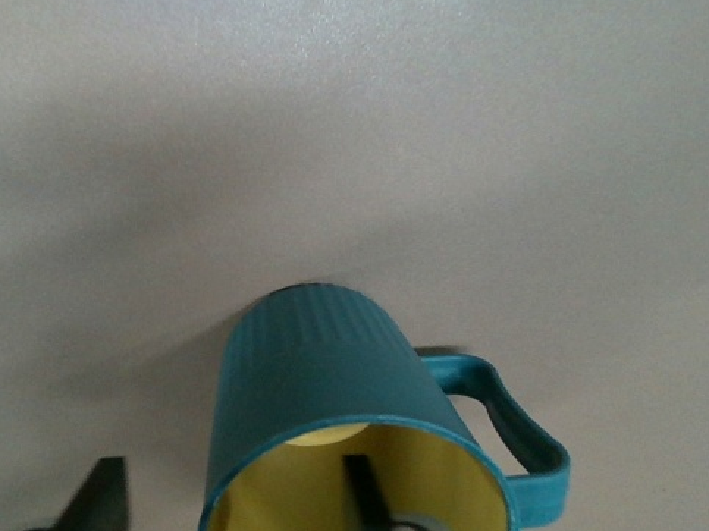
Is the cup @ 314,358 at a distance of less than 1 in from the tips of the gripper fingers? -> no
